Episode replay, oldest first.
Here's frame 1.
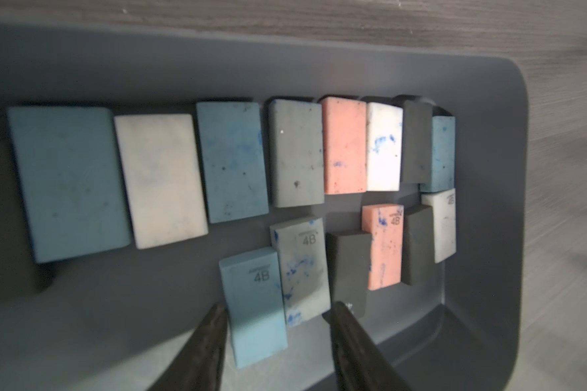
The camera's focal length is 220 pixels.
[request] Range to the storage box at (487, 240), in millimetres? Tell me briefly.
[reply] Looks like 145 mm.
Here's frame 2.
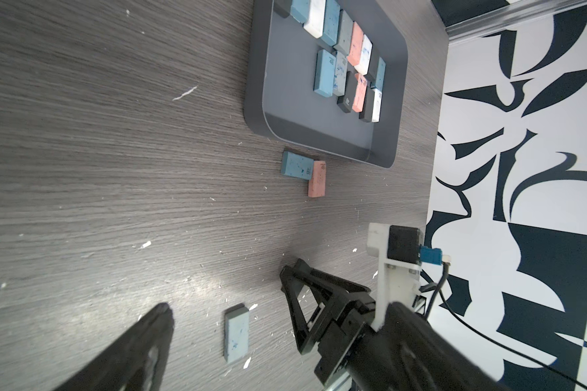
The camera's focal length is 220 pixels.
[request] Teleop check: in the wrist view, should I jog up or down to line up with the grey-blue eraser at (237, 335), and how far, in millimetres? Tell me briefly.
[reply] Approximately 138 mm down.
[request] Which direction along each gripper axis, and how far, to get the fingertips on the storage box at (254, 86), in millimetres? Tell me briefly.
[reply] The move is 18 mm left, 77 mm up and 149 mm forward.
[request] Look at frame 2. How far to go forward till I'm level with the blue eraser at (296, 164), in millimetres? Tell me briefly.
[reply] Approximately 180 mm.
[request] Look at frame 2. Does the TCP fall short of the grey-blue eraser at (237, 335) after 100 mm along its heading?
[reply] No
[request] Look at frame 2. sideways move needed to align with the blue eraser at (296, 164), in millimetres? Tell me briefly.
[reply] Close to 25 mm right.
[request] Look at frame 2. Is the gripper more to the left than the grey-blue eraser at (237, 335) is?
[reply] No
